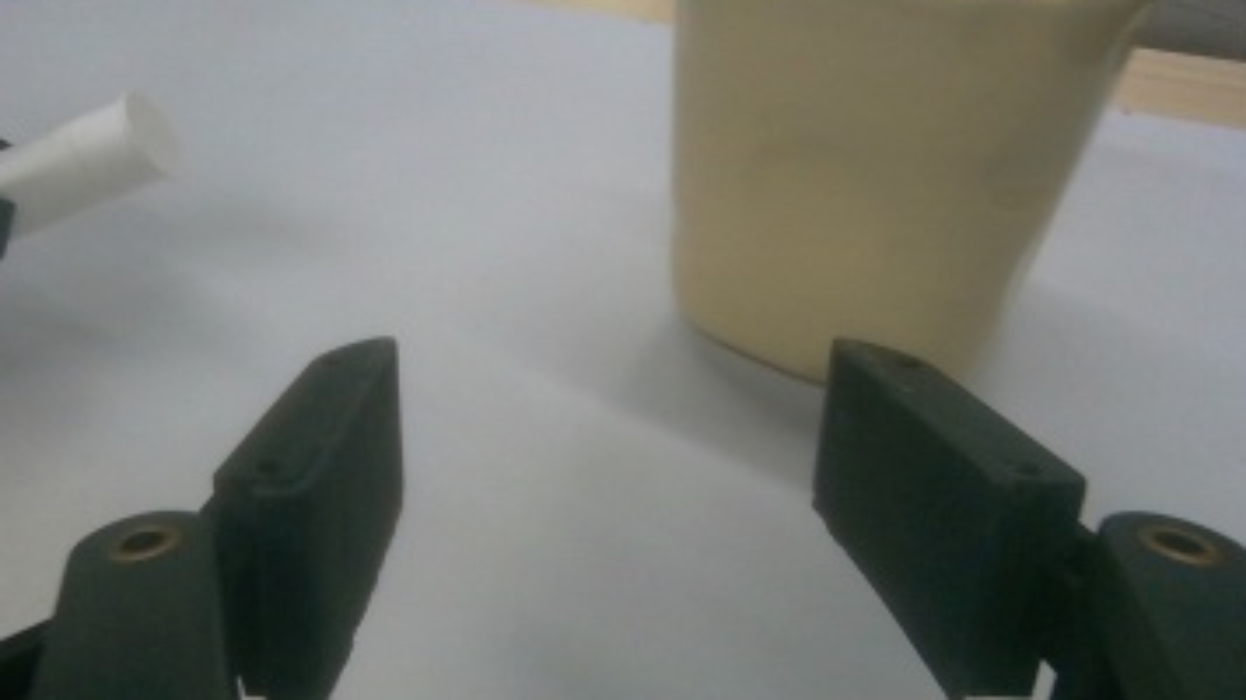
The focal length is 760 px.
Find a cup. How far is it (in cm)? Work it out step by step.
Position in the image: (890, 148)
Edges: (673, 150), (1083, 150)
Size in pixels = 1083 - 673 = 410 px
Physical size: about 8.1 cm
Distance from the camera = focal length * physical size / size in pixels = 760 * 8.1 / 410 = 15.0 cm
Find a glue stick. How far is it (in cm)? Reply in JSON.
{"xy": [68, 166], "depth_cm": 21.4}
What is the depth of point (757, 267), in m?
0.19
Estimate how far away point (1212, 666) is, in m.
0.05
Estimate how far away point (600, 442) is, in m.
0.20
